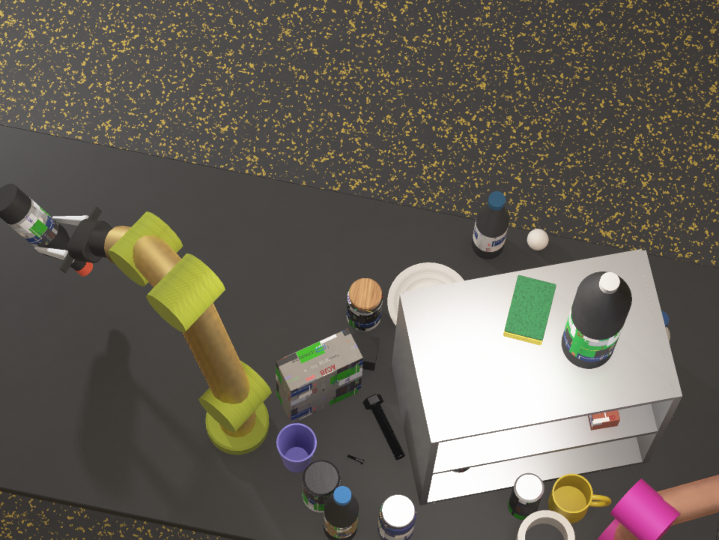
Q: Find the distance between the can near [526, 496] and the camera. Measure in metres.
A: 4.31
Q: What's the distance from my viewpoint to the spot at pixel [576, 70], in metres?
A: 5.41
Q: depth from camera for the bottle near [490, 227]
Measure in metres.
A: 4.46
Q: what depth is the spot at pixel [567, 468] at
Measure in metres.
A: 4.46
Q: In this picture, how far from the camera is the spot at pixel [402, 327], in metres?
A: 4.18
